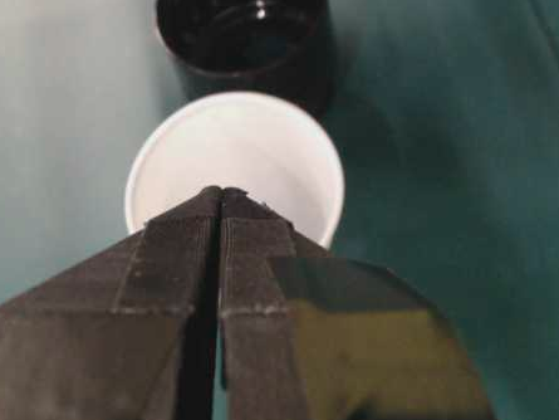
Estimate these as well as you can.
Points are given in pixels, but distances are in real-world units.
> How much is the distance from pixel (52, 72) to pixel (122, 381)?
Just about 0.374 m.
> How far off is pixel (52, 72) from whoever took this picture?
The camera is 0.407 m from pixel (52, 72).
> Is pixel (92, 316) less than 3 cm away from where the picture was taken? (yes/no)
No
